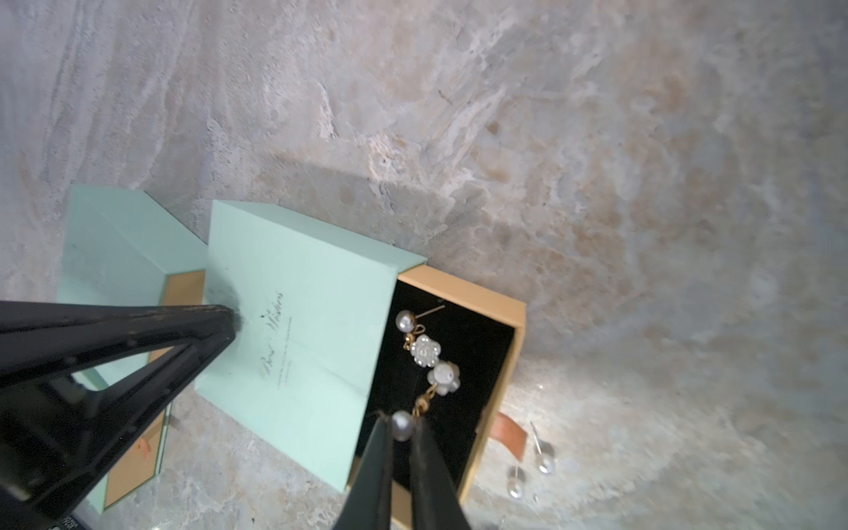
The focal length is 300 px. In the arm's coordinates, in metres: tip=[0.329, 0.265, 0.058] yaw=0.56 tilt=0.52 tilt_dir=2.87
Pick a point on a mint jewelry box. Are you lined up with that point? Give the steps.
Mint jewelry box: at (293, 330)
Going straight down, the gripper lands at: (444, 373)
Offset right in the picture: about -0.055 m
Offset up in the picture: about 0.023 m
Picture right, in the arm's axes = (cos(yaw), sin(yaw)) = (cos(0.56), sin(0.56)) = (0.847, 0.531)
Picture up, in the arm's axes = (-sin(yaw), cos(yaw)) = (-0.531, 0.847)
Move = offset right * picture right + offset up * picture up = -0.055 * (0.847, 0.531) + 0.023 * (-0.531, 0.847) = (-0.059, -0.010) m
New position = tip + move = (0.329, 0.265) + (-0.059, -0.010) = (0.270, 0.255) m
Length of the move = sqrt((-0.059)^2 + (-0.010)^2) = 0.060 m
Lined up (within 0.02 m)? 0.060 >= 0.02, so no
